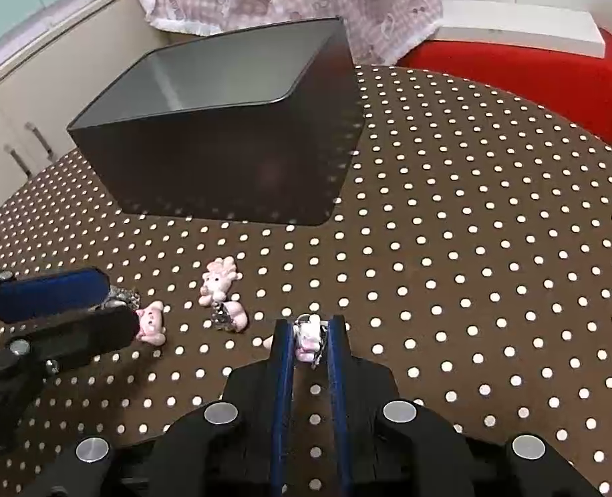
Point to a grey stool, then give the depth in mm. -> The camera can't see the grey stool from here.
Is the spot at (603, 174) in front of the small pink charm at (309, 334), as seen from the camera? True or false? -> false
